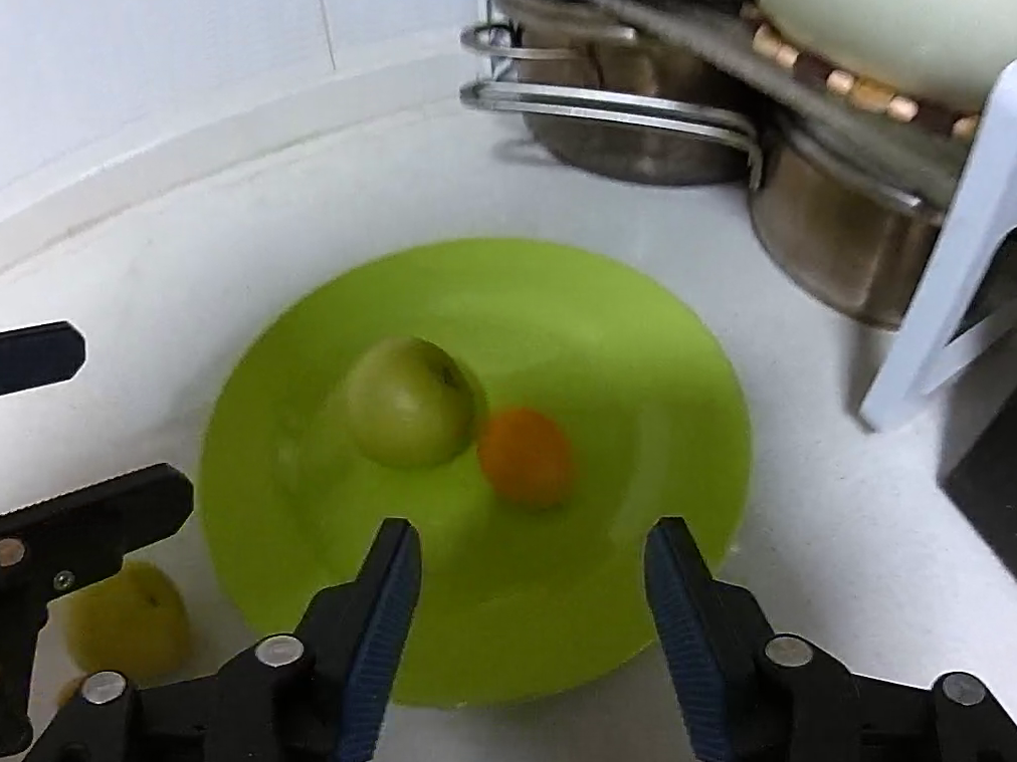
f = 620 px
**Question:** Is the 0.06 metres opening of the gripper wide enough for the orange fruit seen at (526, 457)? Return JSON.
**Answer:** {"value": true}

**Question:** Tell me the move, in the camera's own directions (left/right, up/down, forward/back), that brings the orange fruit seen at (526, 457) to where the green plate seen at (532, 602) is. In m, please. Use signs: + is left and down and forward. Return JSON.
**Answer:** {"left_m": -0.002, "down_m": 0.047, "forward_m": -0.020}

